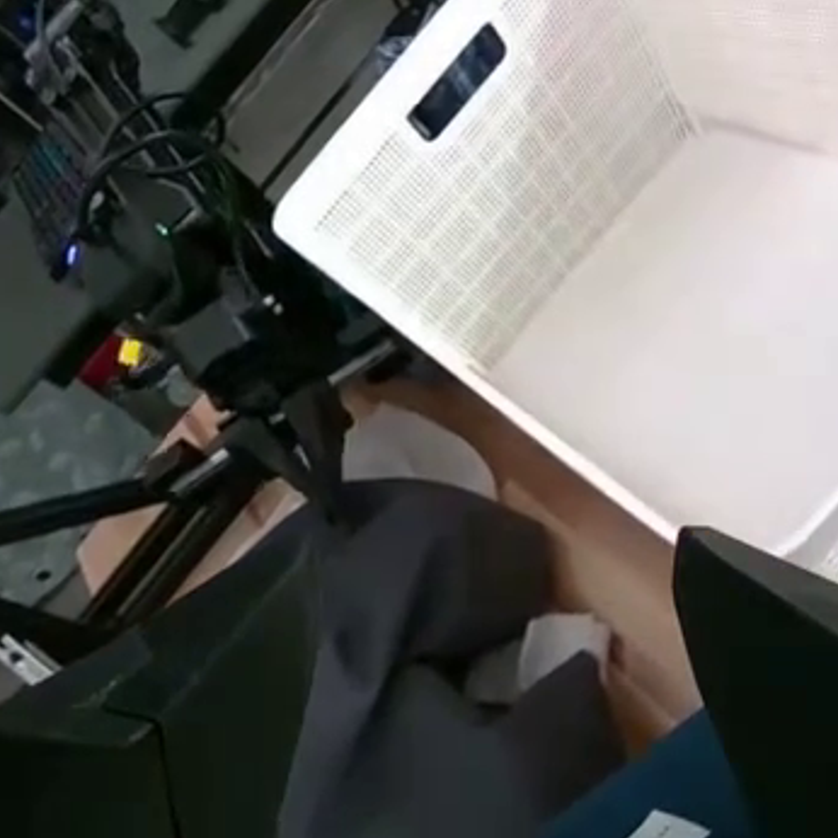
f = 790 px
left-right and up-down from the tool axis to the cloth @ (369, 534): 4.8 cm left, then 17.2 cm down.
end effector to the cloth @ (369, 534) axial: 32.5 cm.
